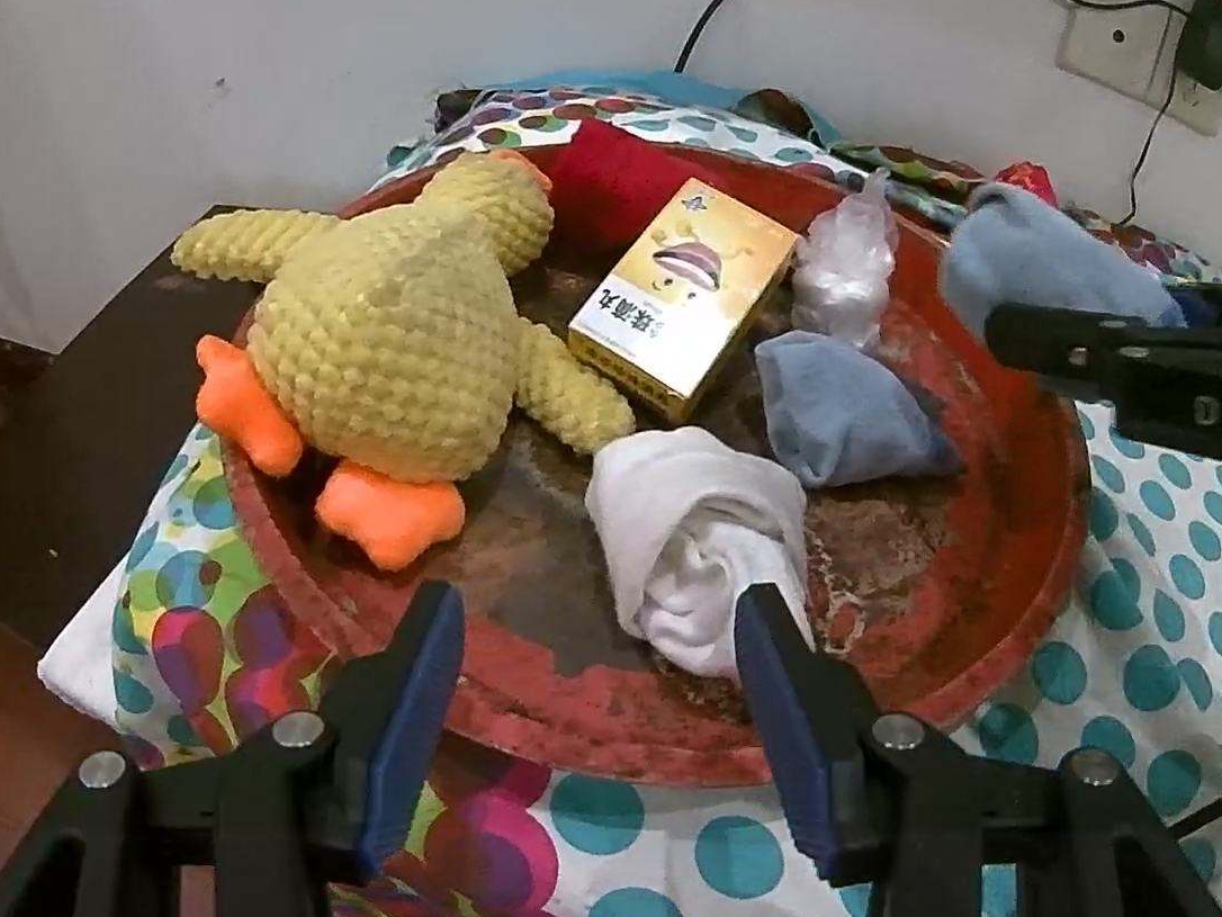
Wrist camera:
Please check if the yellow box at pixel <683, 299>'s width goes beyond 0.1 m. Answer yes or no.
No.
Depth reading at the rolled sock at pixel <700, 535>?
0.173 m.
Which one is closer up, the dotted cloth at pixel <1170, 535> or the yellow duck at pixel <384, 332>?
The yellow duck.
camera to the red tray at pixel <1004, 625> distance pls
0.173 m.
